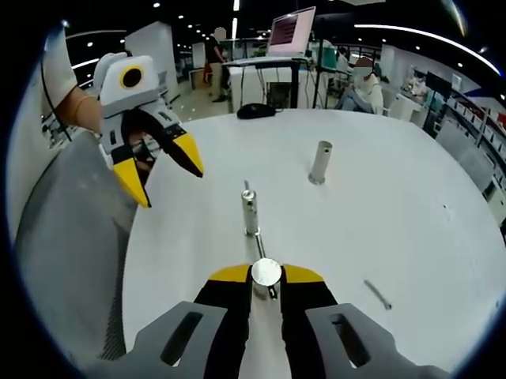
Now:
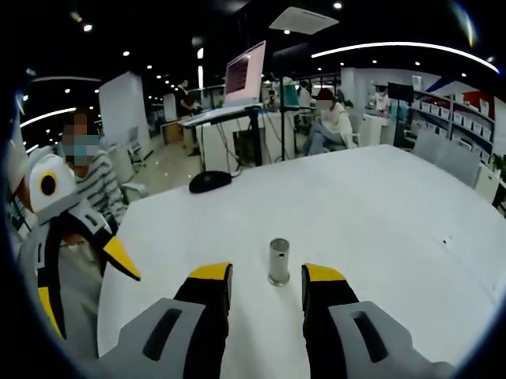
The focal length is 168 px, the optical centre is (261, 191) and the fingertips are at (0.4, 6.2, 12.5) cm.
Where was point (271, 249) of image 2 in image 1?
[318, 147]
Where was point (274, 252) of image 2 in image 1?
[320, 149]
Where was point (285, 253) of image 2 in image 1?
[329, 150]
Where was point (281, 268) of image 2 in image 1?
[320, 171]
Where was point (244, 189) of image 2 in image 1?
[286, 122]
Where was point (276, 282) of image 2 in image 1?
[315, 181]
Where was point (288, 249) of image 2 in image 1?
[330, 149]
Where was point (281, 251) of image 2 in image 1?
[327, 147]
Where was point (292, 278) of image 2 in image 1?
[326, 182]
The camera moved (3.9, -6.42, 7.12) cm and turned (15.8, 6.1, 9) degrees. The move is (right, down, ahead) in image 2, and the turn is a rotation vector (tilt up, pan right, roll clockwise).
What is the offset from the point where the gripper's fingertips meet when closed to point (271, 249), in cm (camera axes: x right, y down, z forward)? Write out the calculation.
In image 1: (318, 147)
Lens distortion: too large to triangulate
Depth by eye ≈ 15.3 cm
Right of the camera ≈ 0.9 cm
Down from the camera ≈ 5.5 cm
Offset = (right, down, depth) - fingertips = (0.9, 5.5, 15.3) - (0.4, 6.2, 12.5) = (0.5, -0.7, 2.8) cm
Would closing now pinch that exact spot? no
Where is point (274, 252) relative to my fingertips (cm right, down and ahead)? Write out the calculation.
In image 1: (320, 149)
Lens distortion: too large to triangulate
Depth by eye ≈ 14.9 cm
Right of the camera ≈ 1.2 cm
Down from the camera ≈ 5.6 cm
Offset = (right, down, depth) - fingertips = (1.2, 5.6, 14.9) - (0.4, 6.2, 12.5) = (0.8, -0.6, 2.4) cm
Would closing now pinch that exact spot? no
